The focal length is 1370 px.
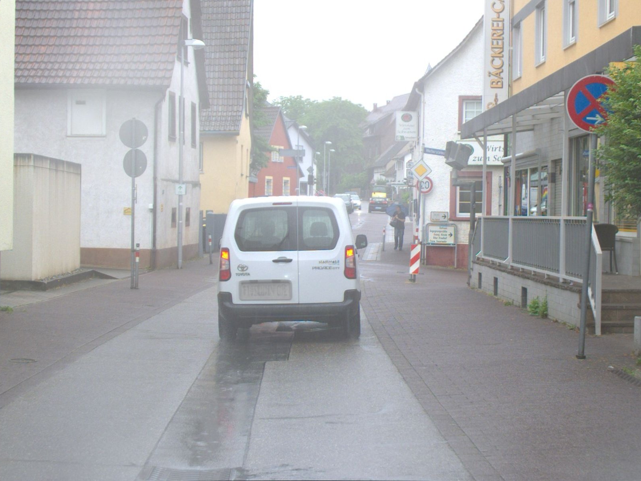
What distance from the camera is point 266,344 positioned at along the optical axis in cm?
1639

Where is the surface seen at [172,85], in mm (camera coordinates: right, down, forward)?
(-4051, -4186, 37385)

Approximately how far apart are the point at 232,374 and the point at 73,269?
14.1 metres

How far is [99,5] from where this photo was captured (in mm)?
39808

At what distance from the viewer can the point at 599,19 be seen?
24472mm

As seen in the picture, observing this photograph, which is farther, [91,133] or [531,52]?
[91,133]

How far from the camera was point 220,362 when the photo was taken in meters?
16.4

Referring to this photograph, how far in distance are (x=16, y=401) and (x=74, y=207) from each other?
18905mm

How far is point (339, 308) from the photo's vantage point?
16.3 metres

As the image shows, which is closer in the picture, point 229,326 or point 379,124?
point 229,326

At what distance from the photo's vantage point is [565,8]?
91.4 ft

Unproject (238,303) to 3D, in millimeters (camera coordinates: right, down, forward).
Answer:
(-977, 744, 16332)

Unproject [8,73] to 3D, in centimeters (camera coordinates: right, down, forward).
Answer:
(-442, -235, 1938)

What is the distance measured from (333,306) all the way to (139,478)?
840 centimetres

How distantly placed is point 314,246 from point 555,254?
575 centimetres

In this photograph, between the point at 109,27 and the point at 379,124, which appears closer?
the point at 379,124

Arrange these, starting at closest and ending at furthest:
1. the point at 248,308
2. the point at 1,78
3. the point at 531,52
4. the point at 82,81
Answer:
1. the point at 248,308
2. the point at 1,78
3. the point at 531,52
4. the point at 82,81

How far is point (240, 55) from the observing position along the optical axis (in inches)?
2203

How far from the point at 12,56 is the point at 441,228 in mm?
27149

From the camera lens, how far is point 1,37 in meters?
19.1

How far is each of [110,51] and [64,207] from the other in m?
11.2

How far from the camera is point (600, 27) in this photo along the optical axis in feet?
80.1

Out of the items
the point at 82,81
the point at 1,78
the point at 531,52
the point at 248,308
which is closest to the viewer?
the point at 248,308
